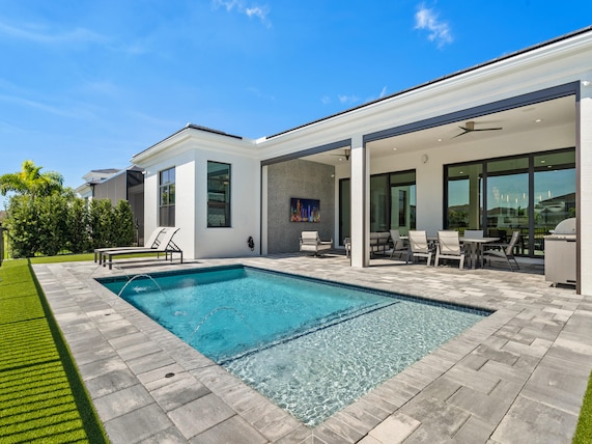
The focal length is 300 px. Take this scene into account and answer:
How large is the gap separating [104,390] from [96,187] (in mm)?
23758

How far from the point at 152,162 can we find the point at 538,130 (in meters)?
14.0

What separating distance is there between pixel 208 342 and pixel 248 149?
8895mm

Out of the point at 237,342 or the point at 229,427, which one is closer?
the point at 229,427

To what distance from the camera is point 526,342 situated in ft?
9.88

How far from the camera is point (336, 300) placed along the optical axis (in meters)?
5.49

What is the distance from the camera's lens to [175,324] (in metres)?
4.28

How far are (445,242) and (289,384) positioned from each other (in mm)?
7082

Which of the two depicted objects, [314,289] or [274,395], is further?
[314,289]

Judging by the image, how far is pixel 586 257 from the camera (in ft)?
16.5

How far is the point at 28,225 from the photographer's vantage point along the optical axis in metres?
10.9

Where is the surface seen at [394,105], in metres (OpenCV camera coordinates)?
(2.45, -2.91, 7.51)

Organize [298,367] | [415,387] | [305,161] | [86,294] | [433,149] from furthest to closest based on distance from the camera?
[305,161] > [433,149] > [86,294] > [298,367] > [415,387]

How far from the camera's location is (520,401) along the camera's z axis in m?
1.97

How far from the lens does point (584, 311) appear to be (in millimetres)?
4072

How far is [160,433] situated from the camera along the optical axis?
1.62 metres

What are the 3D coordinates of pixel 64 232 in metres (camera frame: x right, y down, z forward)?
(-9.17, 0.43, 11.72)

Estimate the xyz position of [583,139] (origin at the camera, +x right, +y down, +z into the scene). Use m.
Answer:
(4.78, -1.37, 5.07)

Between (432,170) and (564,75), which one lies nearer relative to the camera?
(564,75)

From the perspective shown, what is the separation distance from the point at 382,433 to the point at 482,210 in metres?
10.8

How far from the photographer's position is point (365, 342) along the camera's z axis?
3.51 m

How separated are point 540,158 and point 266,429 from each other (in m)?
11.2

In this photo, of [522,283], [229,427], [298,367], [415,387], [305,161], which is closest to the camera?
[229,427]
